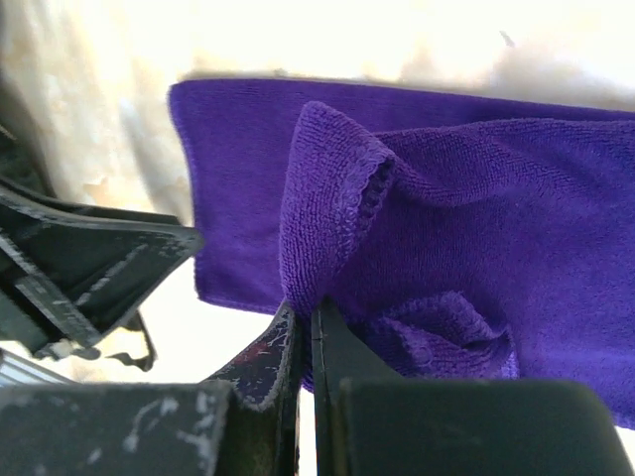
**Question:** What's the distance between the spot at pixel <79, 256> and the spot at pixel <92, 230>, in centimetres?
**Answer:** 1.4 centimetres

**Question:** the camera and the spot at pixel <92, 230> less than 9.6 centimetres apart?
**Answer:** no

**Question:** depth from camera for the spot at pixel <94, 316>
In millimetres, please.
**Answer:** 219 millimetres

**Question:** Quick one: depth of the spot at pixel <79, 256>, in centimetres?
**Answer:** 21.2 centimetres

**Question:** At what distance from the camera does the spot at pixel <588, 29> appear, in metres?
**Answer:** 0.156 metres

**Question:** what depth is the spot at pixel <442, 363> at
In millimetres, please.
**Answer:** 158 millimetres

